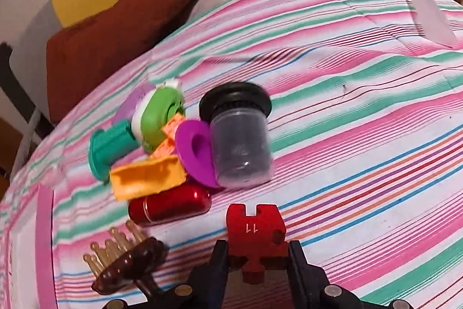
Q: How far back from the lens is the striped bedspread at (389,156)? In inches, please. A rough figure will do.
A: 6 inches
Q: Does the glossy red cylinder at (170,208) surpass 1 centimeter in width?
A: yes
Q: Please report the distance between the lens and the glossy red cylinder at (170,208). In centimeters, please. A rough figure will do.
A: 17 centimeters
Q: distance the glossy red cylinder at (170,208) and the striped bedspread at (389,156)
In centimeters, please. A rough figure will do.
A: 17 centimeters
